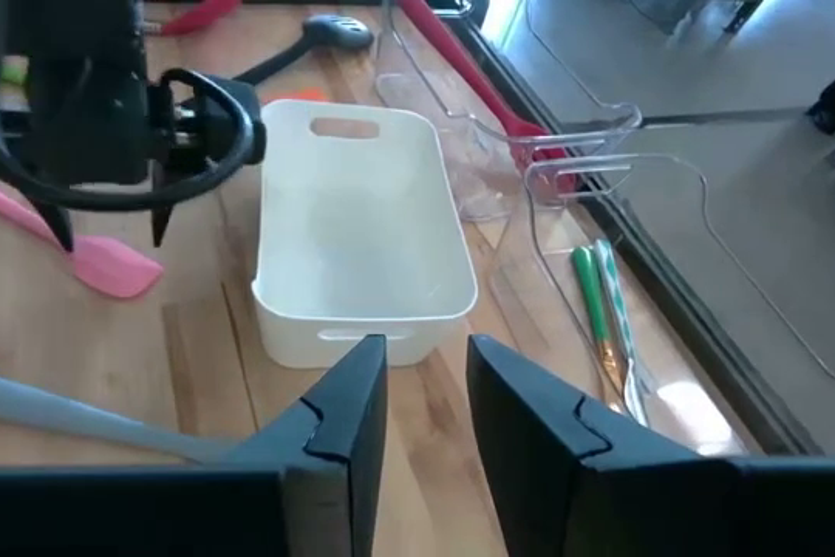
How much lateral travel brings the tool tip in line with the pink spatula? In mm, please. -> Left by 209 mm.
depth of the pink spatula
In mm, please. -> About 356 mm.
